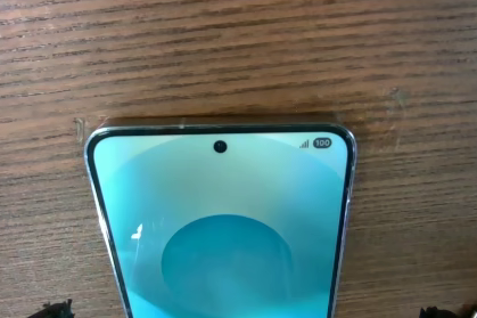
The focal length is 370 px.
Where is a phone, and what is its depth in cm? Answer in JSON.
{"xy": [223, 195], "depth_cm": 10.2}
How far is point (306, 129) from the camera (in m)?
0.094
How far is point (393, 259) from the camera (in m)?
0.129
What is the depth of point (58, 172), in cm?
10.6
